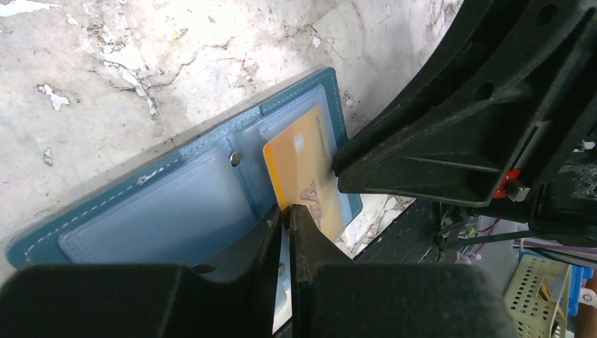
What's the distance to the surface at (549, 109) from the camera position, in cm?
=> 13.5 centimetres
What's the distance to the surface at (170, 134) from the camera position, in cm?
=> 12.3 centimetres
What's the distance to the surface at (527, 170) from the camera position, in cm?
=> 15.5 centimetres
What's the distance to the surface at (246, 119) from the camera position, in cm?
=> 14.2 centimetres
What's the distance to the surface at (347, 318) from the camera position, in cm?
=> 3.0 centimetres
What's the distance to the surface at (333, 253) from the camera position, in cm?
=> 8.7 centimetres
